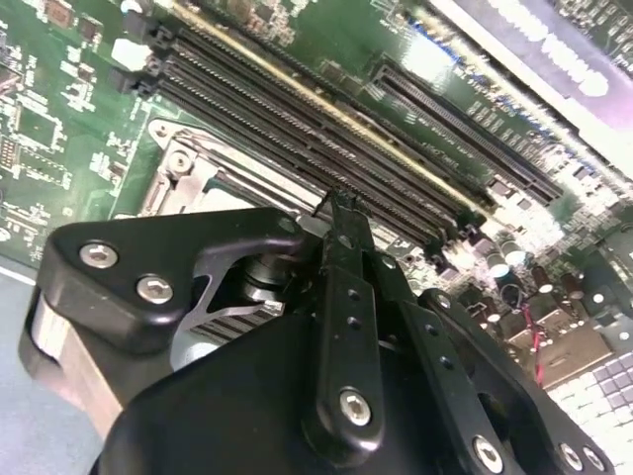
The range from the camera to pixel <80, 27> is 13.7 centimetres.
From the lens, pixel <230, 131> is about 15.3 centimetres away.
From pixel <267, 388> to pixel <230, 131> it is 11.2 centimetres.
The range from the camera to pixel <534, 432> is 8.1 centimetres.
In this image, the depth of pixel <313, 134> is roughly 15.5 centimetres.
